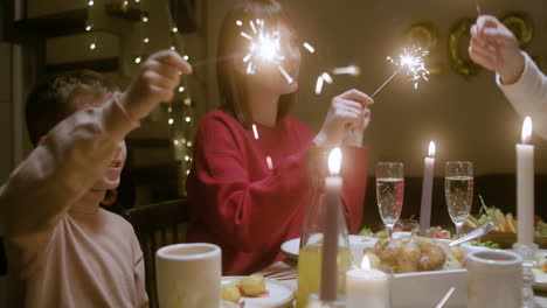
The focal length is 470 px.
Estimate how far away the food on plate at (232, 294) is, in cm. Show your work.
Endpoints: (221, 294), (240, 294)
Actual size ~ 3.6 cm
Size in pixels = 240 - 221 = 19 px
Distance = focal length * actual size / size in pixels = 470 * 3.6 / 19 = 89.1 cm
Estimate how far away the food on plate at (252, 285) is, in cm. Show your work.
Endpoints: (238, 285), (266, 285)
Actual size ~ 5.3 cm
Size in pixels = 266 - 238 = 28 px
Distance = focal length * actual size / size in pixels = 470 * 5.3 / 28 = 89.0 cm
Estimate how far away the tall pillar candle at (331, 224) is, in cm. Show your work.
Endpoints: (333, 148), (329, 302)
Actual size ~ 16.3 cm
Size in pixels = sqrt((333 - 329)**2 + (302 - 148)**2) = 154 px
Distance = focal length * actual size / size in pixels = 470 * 16.3 / 154 = 49.7 cm
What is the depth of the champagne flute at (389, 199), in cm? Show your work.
Endpoints: (389, 162), (389, 237)
Actual size ~ 21.4 cm
Size in pixels = 237 - 162 = 75 px
Distance = focal length * actual size / size in pixels = 470 * 21.4 / 75 = 134.1 cm
